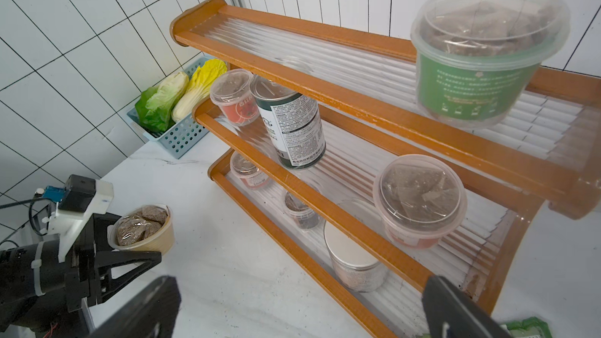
What advance is still needed to bring the fingertips level with the red-labelled cup at (230, 95)?
Approximately 32.9 cm
Compute the lateral displacement of the white-lidded jar at (421, 198) from the center of the fingertips.
10.8 cm right
How far laterally do the gripper fingers have to travel to be aligned with the red-labelled cup at (230, 95)?
11.6 cm left
What forward advance puts the fingertips level with the white-lidded jar at (421, 198)?
Approximately 12.8 cm
